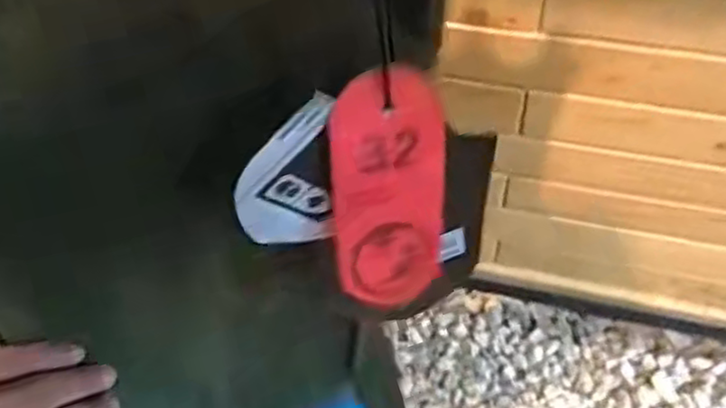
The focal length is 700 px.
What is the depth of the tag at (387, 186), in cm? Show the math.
Endpoints: (376, 69), (390, 309)
Real size ≈ 6.7 cm
Size in the image = √((390 − 376)² + (309 − 69)²) = 240 px
Depth = focal length × real size / size in the image = 700 × 6.7 / 240 = 19.5 cm
